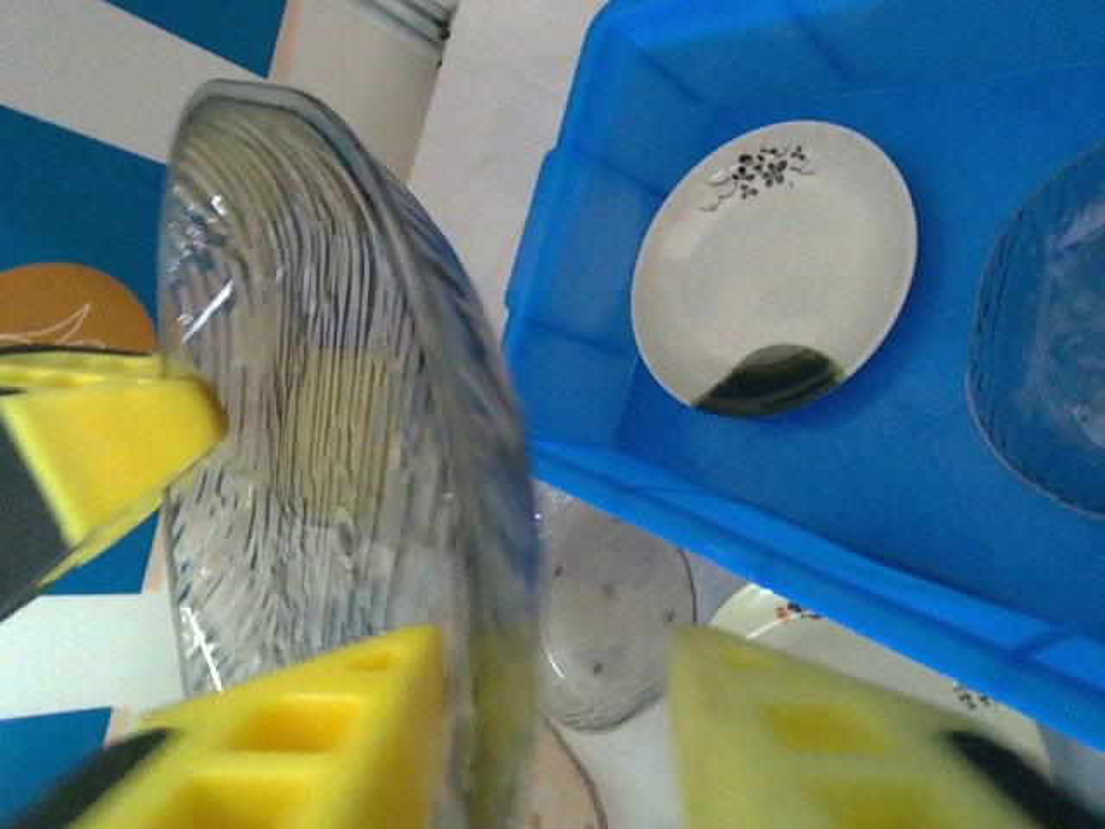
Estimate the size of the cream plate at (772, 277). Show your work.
Real size ≈ 14.8 cm
Edge pixels: (704, 409), (845, 128)
Size in pixels = sqrt((845 - 704)^2 + (409 - 128)^2) = 314 px
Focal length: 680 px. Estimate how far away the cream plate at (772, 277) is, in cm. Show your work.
Depth = focal length * real size / size in pixels = 680 * 14.8 / 314 = 32.1 cm
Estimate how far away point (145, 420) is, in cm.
15.4
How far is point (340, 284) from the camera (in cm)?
12.4
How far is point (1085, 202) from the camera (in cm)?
24.9
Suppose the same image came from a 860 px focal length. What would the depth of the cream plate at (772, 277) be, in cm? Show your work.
Depth = focal length * real size / size in pixels = 860 * 14.8 / 314 = 40.5 cm
